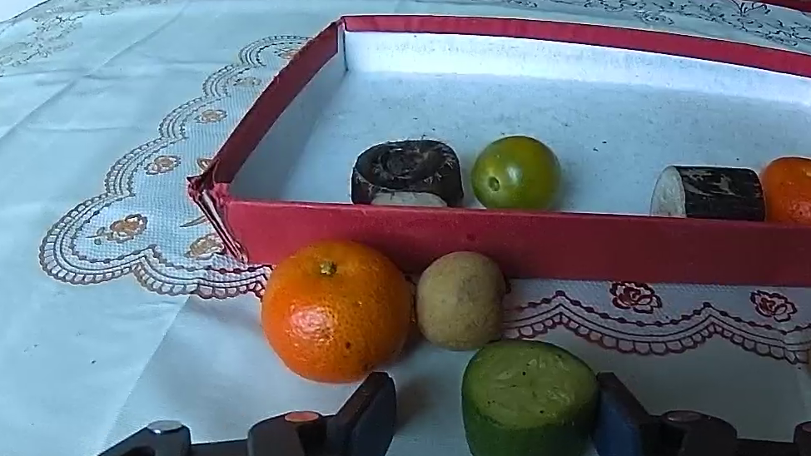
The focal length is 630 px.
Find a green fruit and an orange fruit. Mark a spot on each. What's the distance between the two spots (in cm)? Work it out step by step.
Green fruit: pixel (529, 395), depth ≈ 13.6 cm
Orange fruit: pixel (334, 305), depth ≈ 15.9 cm
Offset in the image plane ≈ 5.2 cm
Depth offset = 15.9 - 13.6 = 2.3 cm
Straight-line distance = √(offset in the image plane² + depth offset²) = √(5.2² + 2.3²) = 5.7 cm
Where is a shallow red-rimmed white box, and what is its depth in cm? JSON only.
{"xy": [621, 102], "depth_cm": 34.0}
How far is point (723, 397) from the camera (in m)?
0.177
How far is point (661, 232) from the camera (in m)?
0.199
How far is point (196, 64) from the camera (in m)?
0.375
